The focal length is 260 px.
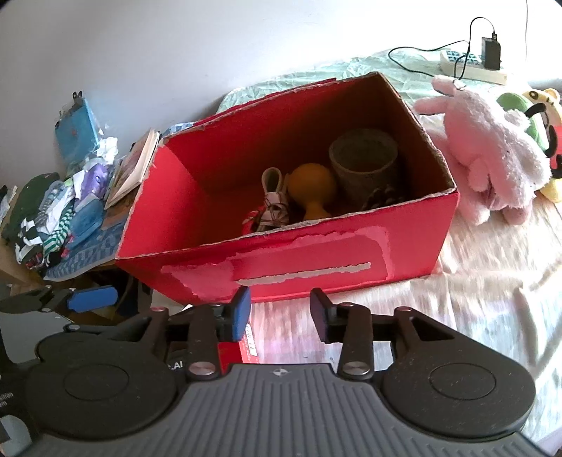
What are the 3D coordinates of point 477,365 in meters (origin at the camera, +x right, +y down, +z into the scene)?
(0.051, 0.036, 0.047)

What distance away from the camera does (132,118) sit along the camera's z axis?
688 mm

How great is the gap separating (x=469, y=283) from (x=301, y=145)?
25.7 cm

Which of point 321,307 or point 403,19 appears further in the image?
point 403,19

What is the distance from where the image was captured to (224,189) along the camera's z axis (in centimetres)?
39.4

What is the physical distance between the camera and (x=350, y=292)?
249 mm

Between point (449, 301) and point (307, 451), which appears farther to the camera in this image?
point (449, 301)

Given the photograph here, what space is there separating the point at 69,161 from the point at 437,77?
101.3cm

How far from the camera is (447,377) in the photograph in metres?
0.046

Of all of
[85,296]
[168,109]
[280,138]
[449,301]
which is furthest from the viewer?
[168,109]

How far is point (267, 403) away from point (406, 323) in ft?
0.176

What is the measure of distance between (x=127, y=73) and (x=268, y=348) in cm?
77.6

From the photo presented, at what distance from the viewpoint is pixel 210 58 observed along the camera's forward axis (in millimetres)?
555

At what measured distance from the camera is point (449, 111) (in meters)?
0.194

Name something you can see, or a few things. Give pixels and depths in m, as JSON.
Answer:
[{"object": "red cardboard box", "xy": [309, 257], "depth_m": 0.191}, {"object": "grey pot", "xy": [365, 162], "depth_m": 0.322}, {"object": "small shoe", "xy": [274, 207], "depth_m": 0.287}, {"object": "pink plush rabbit", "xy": [485, 148], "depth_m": 0.171}]

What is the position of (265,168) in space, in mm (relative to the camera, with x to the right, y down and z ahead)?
(-23, -83, 360)

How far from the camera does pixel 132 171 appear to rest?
48.8cm

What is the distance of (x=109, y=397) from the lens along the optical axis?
1.52 inches
